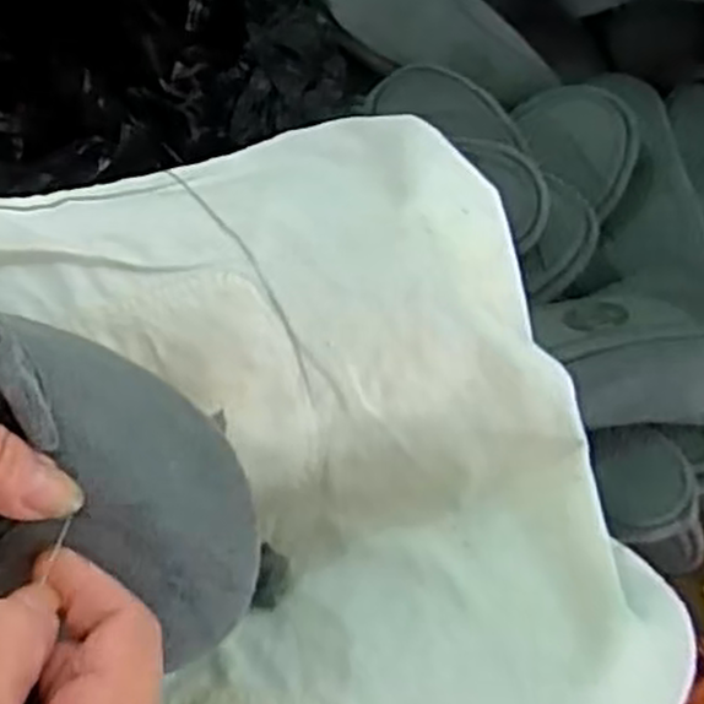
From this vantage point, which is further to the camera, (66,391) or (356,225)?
(356,225)

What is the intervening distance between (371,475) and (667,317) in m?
0.228

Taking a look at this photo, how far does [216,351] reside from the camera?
37.6 cm

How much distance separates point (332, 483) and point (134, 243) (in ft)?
0.478

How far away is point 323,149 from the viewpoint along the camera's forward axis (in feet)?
1.453

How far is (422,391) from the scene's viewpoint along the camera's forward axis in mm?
421

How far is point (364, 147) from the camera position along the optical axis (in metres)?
0.435

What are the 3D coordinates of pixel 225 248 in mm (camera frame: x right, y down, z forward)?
(-51, -42, 383)

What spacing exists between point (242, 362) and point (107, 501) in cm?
8.5

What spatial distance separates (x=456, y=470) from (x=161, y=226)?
0.556 ft

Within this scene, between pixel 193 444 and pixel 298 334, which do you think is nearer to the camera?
pixel 193 444

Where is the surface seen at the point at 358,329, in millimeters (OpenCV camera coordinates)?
(2, -10, 392)

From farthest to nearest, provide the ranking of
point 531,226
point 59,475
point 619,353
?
1. point 531,226
2. point 619,353
3. point 59,475

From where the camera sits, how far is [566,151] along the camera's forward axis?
734mm

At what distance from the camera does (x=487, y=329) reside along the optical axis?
413 mm

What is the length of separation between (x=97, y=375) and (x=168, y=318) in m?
0.049

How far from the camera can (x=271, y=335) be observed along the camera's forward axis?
381 mm

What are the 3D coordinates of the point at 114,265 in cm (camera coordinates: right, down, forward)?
(-9.5, -3.4, 37.6)

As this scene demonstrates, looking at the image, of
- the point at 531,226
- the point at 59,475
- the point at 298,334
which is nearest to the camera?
the point at 59,475

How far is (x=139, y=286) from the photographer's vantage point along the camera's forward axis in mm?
377

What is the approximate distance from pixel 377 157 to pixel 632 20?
1.946 ft

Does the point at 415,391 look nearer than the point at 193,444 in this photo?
No

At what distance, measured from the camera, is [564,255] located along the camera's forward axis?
673mm
